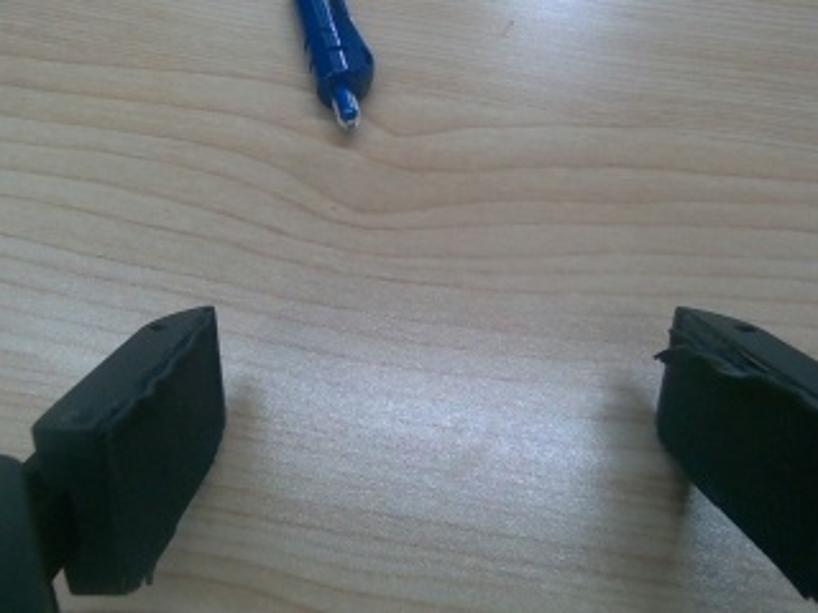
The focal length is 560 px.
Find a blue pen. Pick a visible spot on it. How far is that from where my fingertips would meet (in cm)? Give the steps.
Where the fingertips would meet: at (436, 338), depth ≈ 11.2 cm
Blue pen: at (343, 62), depth ≈ 13.7 cm
Forward = object depth − fingertip depth = 13.7 − 11.2 = 2.5 cm
Right of the fingertips ≈ -2.1 cm
Down from the fingertips ≈ -6.7 cm
Straight-line distance = √(forward² + right² + down²) = √(2.5² + (-2.1)² + (-6.7)²) = 7.5 cm
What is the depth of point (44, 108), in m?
0.14
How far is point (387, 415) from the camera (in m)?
0.10
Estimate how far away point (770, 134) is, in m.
0.14
